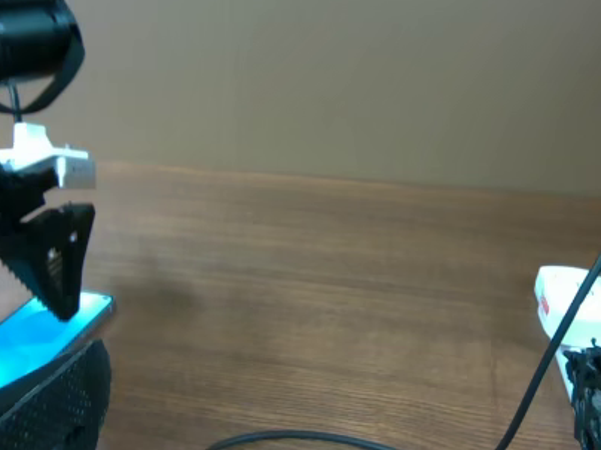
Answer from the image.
How much does the wrist need to advance for the fingertips to be even with the phone at (x=31, y=336), in inches? Round it. 8 inches.
Align with the phone at (x=31, y=336): left or right? Left.
